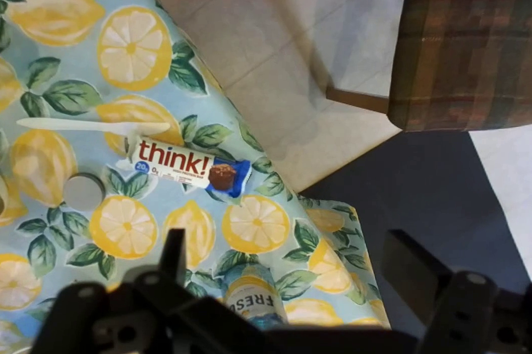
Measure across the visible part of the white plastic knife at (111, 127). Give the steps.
True size ≈ 15.1 cm
Endpoints: (17, 123), (165, 130)
Size in pixels = √((165 - 17)² + (130 - 123)²) = 148 px
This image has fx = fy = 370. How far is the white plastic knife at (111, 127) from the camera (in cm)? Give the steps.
Depth = focal length · true size / size in pixels = 370 · 15.1 / 148 = 37.8 cm
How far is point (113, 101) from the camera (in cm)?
37.6
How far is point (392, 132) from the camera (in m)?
1.188
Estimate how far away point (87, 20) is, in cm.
34.9
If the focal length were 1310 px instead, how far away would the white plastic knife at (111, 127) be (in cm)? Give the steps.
Depth = focal length · true size / size in pixels = 1310 · 15.1 / 148 = 133.7 cm
